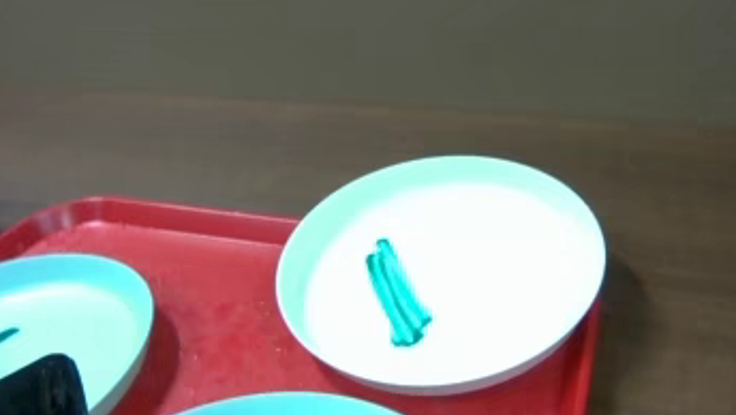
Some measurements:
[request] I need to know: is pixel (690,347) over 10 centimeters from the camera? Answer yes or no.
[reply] Yes
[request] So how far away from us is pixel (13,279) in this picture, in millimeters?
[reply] Estimated at 457 millimeters.
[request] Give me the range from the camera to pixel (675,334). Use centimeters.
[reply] About 36.2 centimeters.
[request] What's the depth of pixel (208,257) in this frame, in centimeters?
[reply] The camera is 47.8 centimeters from pixel (208,257).
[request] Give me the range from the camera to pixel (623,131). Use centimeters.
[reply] 57.0 centimeters, roughly.
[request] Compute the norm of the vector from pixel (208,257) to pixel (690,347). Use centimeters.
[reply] It comes to 30.1 centimeters.
